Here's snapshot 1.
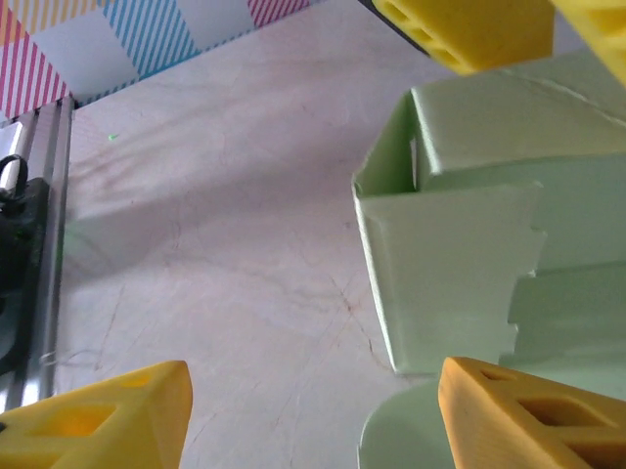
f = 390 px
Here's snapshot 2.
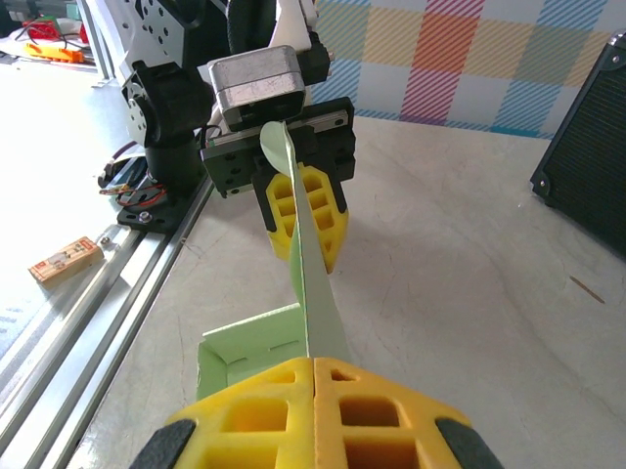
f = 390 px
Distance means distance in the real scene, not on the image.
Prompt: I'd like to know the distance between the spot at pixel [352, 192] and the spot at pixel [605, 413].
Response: 34.1 cm

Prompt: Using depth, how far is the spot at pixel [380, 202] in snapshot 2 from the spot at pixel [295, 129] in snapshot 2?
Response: 28.3 cm

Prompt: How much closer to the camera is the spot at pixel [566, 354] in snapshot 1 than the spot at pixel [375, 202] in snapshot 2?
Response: 35.5 cm

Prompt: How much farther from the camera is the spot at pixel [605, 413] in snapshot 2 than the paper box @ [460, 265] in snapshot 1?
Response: 21.4 cm

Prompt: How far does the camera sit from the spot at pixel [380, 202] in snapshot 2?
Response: 50.3 cm

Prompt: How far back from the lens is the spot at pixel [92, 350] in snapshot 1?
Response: 20.5 cm

